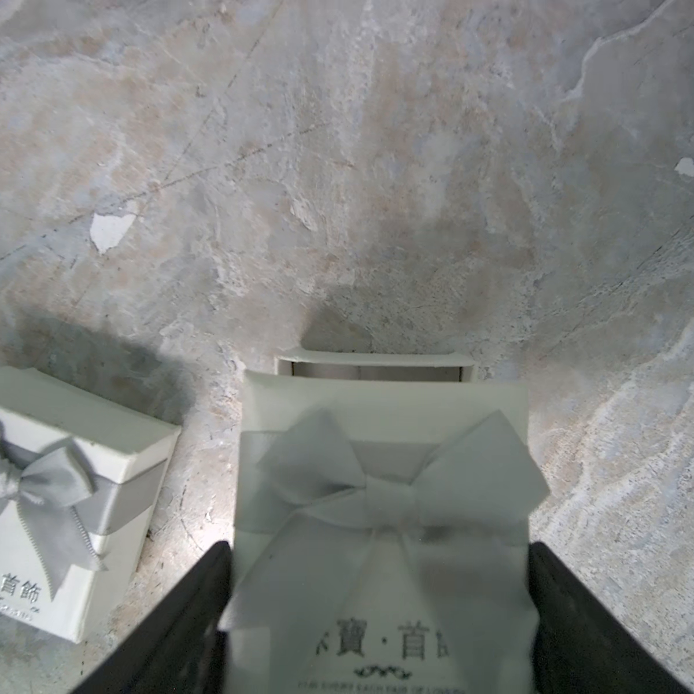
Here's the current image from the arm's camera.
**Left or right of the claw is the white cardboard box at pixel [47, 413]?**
left

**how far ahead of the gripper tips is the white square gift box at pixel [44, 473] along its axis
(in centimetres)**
about 4.1 centimetres

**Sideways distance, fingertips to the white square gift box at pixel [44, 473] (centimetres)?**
left by 11.8 centimetres

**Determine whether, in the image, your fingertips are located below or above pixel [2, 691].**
above

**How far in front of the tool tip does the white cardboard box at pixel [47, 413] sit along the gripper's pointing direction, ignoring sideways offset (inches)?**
about 2.1 inches

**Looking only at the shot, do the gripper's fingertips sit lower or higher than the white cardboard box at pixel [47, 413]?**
lower

